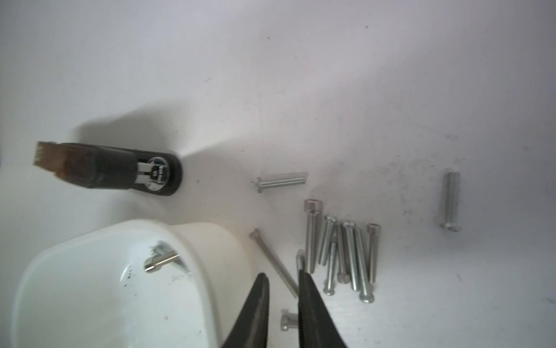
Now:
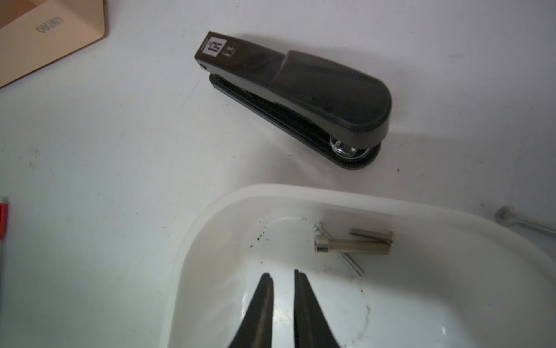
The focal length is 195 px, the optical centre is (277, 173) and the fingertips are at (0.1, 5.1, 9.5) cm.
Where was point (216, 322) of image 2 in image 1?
out of view
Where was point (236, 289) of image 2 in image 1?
[122, 324]
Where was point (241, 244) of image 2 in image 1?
[113, 289]
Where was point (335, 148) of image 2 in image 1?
[149, 187]
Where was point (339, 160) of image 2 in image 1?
[156, 193]
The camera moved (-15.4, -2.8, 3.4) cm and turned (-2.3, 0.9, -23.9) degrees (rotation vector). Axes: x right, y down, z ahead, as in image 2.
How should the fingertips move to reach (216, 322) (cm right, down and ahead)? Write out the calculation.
Same point in image 1: out of view, so can't triangulate
Depth by eye ≈ 12.8 cm
Right of the camera ≈ -4.0 cm
Down from the camera ≈ 9.1 cm
From the fingertips = (right, down, depth) - fingertips = (-4.0, 9.1, 12.8) - (0.1, 5.1, 9.5) = (-4.1, 4.0, 3.3) cm
Would closing now pinch that exact spot? no
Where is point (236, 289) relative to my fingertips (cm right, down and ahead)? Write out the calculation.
Same point in image 1: (122, 324)
Lens distortion: small
With the camera's turn undone = (122, 324) rotated by (2.3, -0.9, 23.9) degrees = (74, 239)
Parallax in x = 74 - 236 = -162 px
Pixels from centre = 74 - 277 = -203 px
Depth = (focal length * move right - pixels from centre * move ahead) / parallax = (195 * (-15.4) - (-203) * 3.4) / (-162) = (-3003 - (-690.2)) / (-162) = -2312.8 / (-162) = 14.3 cm
Right of the camera ≈ -3.0 cm
Down from the camera ≈ 8.0 cm
From the fingertips = (right, down, depth) - fingertips = (-3.0, 8.0, 14.3) - (0.1, 5.1, 9.5) = (-3.1, 2.9, 4.8) cm
Would closing now pinch that exact spot? no
